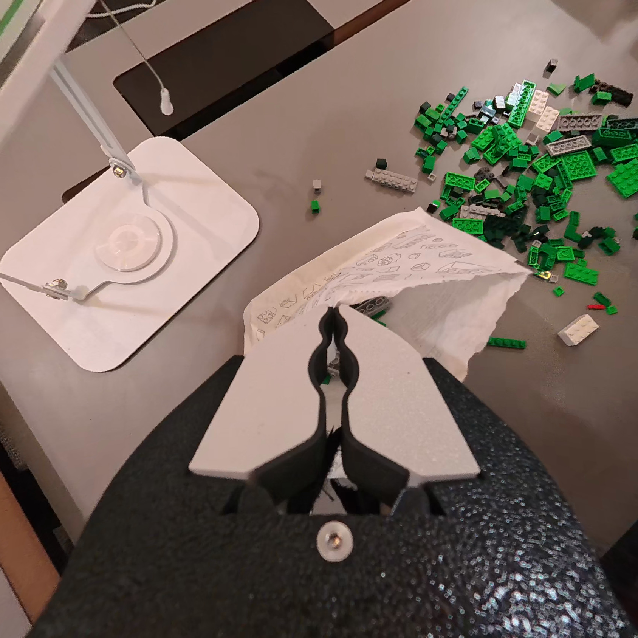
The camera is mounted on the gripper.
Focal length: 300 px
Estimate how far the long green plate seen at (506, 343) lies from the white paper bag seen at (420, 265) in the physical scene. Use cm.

19.5

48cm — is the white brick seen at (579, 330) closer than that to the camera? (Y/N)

Y

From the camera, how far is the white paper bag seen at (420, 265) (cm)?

15.6

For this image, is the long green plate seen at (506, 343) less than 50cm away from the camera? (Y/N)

Y

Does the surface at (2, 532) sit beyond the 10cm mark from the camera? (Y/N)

Y

